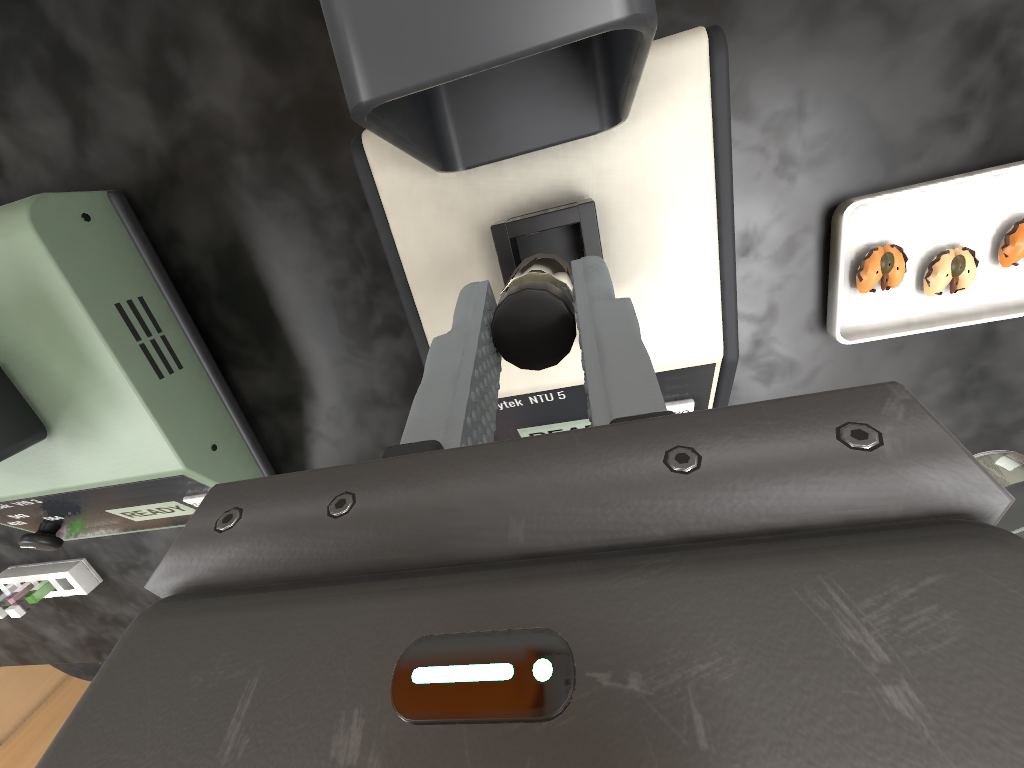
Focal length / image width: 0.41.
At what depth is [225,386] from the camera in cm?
36.5

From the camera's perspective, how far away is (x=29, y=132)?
307mm

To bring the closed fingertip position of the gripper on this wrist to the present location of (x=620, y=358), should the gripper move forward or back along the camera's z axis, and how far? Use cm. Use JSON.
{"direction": "back", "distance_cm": 5.3}

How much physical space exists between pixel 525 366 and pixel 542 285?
0.024 m

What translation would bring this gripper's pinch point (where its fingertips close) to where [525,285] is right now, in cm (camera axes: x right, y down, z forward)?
(-0.4, 0.1, -2.2)

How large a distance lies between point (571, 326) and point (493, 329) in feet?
0.073

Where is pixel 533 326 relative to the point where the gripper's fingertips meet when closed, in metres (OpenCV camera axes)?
(-0.002, 0.013, -0.023)

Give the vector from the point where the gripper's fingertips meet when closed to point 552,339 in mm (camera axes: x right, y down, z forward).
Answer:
(4, 17, -22)

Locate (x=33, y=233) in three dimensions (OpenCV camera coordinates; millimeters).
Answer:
(-278, -87, 258)

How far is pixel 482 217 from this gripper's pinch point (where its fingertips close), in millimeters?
97

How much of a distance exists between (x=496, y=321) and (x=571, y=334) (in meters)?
0.022

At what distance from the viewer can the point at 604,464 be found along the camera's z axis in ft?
0.200

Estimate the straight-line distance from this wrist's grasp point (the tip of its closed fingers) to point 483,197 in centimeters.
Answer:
9.8

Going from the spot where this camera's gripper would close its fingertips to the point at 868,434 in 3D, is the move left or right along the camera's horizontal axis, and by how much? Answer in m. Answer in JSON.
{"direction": "right", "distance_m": 0.035}

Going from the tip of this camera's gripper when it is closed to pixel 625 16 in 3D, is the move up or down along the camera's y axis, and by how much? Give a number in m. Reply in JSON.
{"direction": "up", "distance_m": 0.056}

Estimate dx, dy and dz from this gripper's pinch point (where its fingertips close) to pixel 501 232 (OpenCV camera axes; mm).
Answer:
(-13, -40, 54)

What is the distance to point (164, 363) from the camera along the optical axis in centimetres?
32.0

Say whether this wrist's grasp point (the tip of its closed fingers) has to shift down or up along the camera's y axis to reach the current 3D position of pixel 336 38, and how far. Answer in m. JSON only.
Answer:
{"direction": "up", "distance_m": 0.060}

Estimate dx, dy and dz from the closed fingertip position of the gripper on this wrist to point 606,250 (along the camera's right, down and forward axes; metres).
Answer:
(0.040, -0.038, 0.076)

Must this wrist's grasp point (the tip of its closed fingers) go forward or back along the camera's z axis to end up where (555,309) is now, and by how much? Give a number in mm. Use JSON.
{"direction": "back", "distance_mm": 26}
